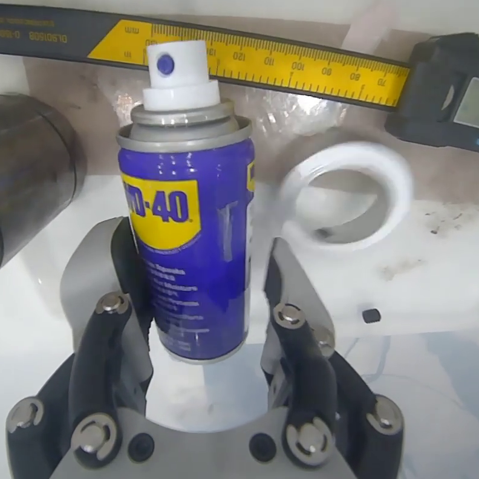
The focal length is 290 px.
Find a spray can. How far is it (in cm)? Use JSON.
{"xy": [187, 153], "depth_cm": 7.6}
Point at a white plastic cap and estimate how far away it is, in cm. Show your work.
Position in the image: (181, 84)
Opposite edges: (177, 41), (182, 109)
Span in pixels = sqrt((182 - 177)^2 + (109 - 41)^2) = 68 px
Physical span: about 1.6 cm
Distance = focal length * physical span / span in pixels = 290 * 1.6 / 68 = 6.8 cm
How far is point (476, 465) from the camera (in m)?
0.104
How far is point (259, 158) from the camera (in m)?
0.121
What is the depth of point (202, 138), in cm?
7.5
